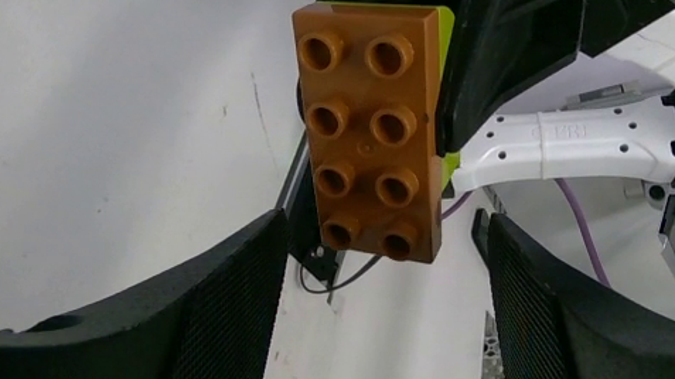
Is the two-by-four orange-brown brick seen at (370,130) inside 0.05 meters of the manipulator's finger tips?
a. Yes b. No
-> a
